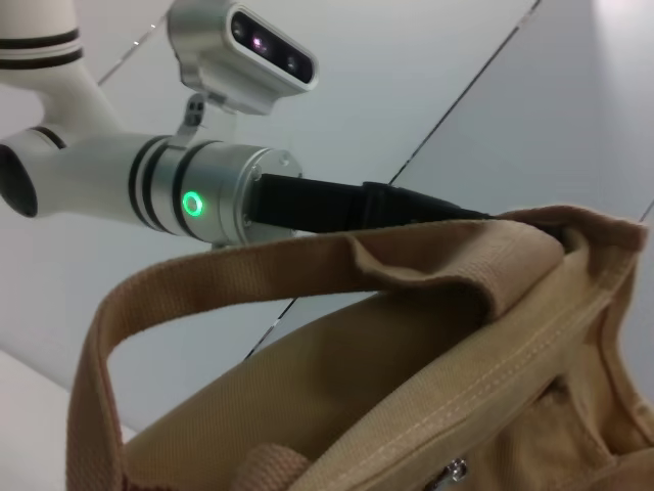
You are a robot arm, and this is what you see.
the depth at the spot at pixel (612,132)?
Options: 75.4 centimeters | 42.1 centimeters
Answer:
75.4 centimeters
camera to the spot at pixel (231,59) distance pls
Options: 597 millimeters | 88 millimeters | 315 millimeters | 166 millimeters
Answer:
315 millimeters
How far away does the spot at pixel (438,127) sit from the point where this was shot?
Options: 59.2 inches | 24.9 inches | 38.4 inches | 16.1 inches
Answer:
38.4 inches
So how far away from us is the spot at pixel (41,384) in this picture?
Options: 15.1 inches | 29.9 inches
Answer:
29.9 inches
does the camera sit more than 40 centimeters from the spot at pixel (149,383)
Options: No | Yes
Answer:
Yes
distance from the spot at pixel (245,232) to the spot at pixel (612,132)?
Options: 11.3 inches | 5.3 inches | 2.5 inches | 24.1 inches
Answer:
24.1 inches
